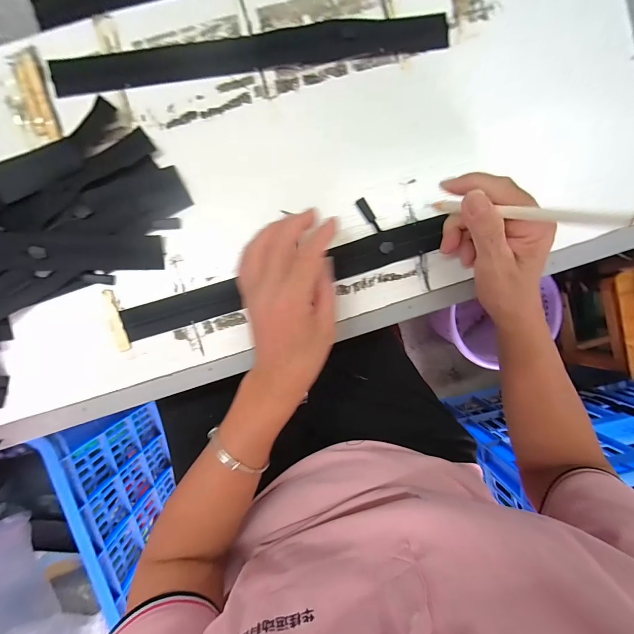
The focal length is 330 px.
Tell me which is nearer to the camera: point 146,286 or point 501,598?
point 501,598

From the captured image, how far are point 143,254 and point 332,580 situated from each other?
0.311 m

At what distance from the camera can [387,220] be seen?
31.6 cm

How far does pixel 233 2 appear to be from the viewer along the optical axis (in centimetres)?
30.6

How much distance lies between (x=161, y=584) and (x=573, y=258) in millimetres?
481

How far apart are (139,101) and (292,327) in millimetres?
251

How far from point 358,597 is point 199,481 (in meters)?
0.162

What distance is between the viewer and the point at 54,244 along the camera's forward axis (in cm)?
29.3

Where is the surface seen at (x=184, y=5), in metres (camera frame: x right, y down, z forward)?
(-0.116, -0.272, 0.305)

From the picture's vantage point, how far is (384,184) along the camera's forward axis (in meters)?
0.315

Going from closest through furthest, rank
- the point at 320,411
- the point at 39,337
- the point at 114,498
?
the point at 39,337 < the point at 320,411 < the point at 114,498

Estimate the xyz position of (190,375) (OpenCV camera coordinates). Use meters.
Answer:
(-0.127, 0.060, 0.331)

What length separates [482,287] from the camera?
28.2cm

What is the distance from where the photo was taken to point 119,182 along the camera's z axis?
30.2cm

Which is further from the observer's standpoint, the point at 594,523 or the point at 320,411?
the point at 320,411

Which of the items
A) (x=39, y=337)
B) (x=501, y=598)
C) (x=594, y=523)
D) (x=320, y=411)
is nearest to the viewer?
(x=501, y=598)

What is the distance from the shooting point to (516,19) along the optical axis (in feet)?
1.227

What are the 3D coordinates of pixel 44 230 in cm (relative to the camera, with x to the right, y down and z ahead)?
(-23.5, -7.4, 29.2)

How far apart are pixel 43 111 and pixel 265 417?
33.1cm

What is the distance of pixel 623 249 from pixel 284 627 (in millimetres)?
462

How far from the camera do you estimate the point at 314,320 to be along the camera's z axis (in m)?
0.265

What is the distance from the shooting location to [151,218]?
0.308 m

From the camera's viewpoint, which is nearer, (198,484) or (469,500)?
(469,500)
